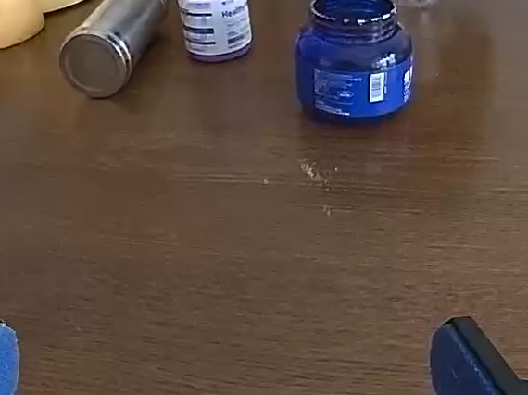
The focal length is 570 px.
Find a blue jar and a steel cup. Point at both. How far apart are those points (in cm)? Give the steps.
Blue jar: at (354, 70), depth ≈ 37.6 cm
Steel cup: at (112, 37), depth ≈ 45.8 cm
Offset in the image plane ≈ 18.5 cm
Depth offset = 45.8 − 37.6 = 8.2 cm
Total distance = √(offset in the image plane² + depth offset²) = √(18.5² + 8.2²) = 20.2 cm
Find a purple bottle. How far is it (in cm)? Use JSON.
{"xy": [216, 4], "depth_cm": 48.2}
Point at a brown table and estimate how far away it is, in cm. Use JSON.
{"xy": [323, 238], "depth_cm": 32.4}
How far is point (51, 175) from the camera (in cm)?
40.5
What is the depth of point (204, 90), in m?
0.478
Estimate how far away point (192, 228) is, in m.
0.343
